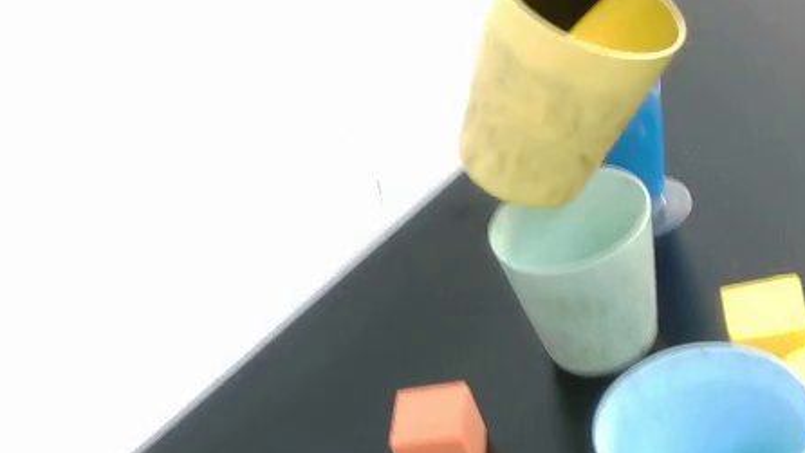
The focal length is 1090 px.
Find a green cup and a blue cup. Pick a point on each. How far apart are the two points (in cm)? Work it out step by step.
Green cup: pixel (571, 293), depth: about 51.8 cm
Blue cup: pixel (706, 432), depth: about 42.6 cm
Gap across the image: about 7.4 cm
Depth gap = 51.8 - 42.6 = 9.2 cm
Distance = sqrt(gap across the image^2 + depth gap^2) = sqrt(7.4^2 + 9.2^2) = 11.8 cm
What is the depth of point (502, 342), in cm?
61.5
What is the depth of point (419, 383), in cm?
61.2
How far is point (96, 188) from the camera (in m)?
0.58
